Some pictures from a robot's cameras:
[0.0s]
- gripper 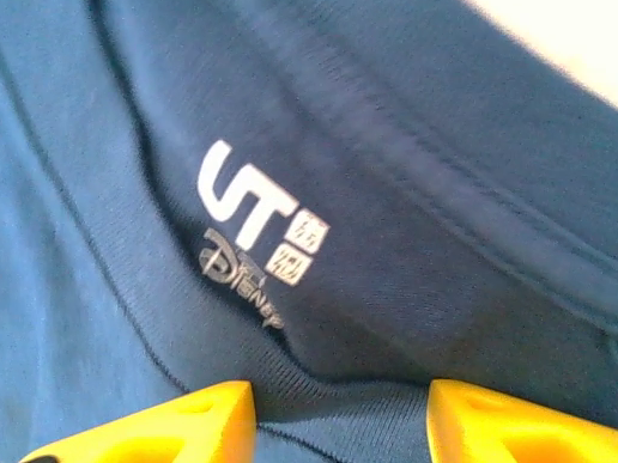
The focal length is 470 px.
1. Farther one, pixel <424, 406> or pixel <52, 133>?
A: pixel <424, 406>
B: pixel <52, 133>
B
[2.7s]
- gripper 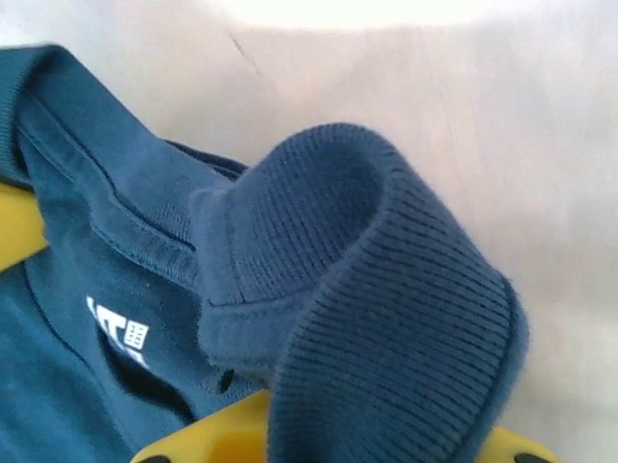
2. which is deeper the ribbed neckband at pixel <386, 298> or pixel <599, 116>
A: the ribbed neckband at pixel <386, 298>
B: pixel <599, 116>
B
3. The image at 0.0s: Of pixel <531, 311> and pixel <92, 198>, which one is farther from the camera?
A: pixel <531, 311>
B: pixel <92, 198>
B
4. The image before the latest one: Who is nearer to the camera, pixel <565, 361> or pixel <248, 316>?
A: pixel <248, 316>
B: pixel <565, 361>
B
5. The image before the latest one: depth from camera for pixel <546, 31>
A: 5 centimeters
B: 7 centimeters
B
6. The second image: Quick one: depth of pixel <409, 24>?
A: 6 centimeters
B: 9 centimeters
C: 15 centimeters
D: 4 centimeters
C
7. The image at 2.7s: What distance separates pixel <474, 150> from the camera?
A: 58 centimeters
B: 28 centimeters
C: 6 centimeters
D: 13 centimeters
D
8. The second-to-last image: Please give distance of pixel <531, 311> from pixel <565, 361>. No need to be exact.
1 centimeter
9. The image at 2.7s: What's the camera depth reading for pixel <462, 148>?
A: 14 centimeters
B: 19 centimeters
A
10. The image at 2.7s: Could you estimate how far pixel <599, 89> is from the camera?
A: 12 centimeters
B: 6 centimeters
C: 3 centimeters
A
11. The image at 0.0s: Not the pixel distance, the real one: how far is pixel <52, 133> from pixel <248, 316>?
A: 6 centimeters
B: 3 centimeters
A
